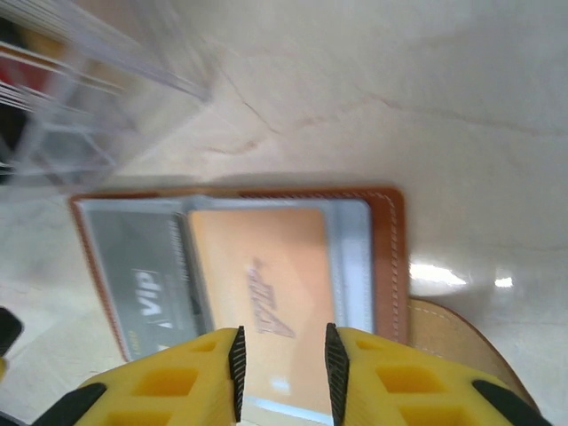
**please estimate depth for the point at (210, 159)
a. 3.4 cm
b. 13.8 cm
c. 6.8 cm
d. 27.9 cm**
b

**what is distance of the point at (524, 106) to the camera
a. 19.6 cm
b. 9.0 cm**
b

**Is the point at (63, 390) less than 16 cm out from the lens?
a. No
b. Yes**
a

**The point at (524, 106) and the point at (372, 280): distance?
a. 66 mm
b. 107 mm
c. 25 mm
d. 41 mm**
a

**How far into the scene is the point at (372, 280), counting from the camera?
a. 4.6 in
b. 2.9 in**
a

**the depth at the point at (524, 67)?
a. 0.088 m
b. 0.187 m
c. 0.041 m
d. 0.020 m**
a

